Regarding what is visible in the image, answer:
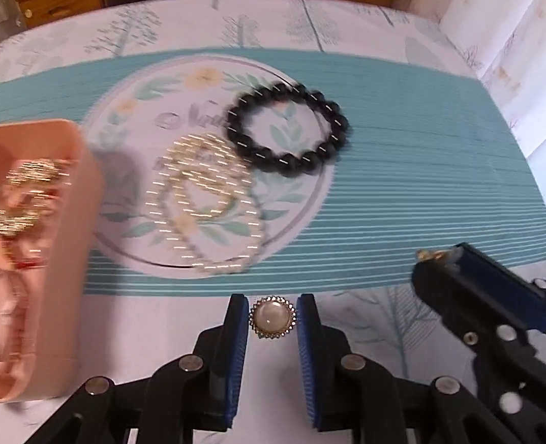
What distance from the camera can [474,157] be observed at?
9.56 inches

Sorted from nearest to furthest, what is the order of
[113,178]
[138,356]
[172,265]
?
[138,356] → [172,265] → [113,178]

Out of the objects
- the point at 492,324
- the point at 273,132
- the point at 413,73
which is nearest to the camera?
the point at 492,324

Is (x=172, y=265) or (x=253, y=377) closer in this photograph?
(x=253, y=377)

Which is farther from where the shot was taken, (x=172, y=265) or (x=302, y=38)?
(x=302, y=38)

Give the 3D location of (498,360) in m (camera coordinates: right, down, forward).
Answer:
(0.066, 0.041, 0.068)

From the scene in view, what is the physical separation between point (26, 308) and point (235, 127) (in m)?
0.191

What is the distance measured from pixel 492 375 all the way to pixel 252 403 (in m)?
0.126

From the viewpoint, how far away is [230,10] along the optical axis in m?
0.303

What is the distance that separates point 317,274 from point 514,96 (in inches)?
18.60

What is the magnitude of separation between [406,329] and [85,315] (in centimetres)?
19.8

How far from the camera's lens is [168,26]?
0.282m

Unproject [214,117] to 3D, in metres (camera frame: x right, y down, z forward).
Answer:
(-0.045, -0.080, 0.228)

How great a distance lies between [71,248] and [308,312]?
13.6cm

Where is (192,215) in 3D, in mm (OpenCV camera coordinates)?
(-51, -4, 193)

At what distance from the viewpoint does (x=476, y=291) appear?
0.094 meters

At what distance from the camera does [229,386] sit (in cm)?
7.5

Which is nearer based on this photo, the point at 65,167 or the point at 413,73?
the point at 65,167

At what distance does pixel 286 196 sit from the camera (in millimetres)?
206

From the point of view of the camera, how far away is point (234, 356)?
0.282ft

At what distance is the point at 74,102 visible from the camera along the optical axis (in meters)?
0.227

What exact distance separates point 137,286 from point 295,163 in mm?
128

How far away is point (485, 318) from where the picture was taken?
3.44 inches
